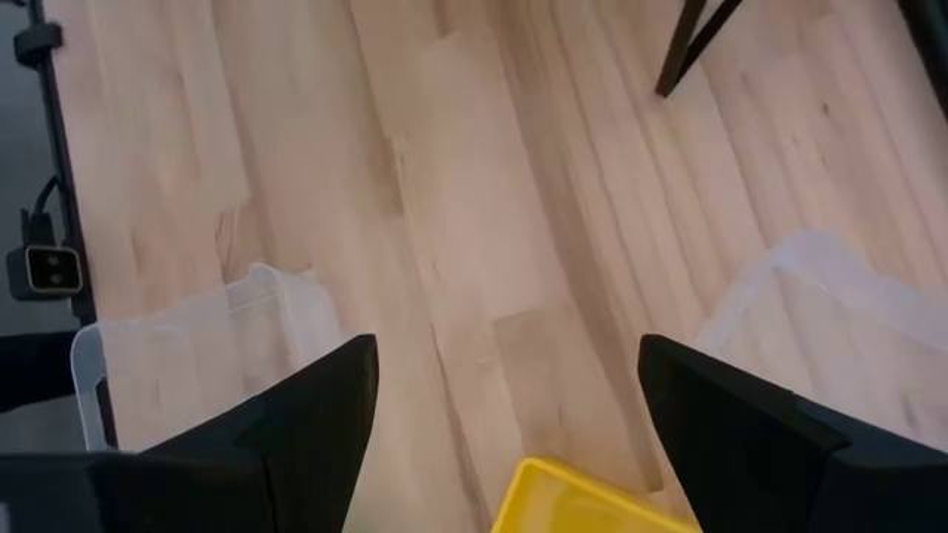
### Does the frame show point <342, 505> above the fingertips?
No.

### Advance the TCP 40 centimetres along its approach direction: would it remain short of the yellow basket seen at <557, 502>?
No.

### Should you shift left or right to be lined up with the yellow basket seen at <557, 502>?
Going by the photo, right.

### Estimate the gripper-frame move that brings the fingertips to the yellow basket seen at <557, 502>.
Move the gripper 5.5 centimetres to the right, 23.3 centimetres down and 17.8 centimetres forward.

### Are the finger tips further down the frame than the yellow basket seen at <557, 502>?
No.

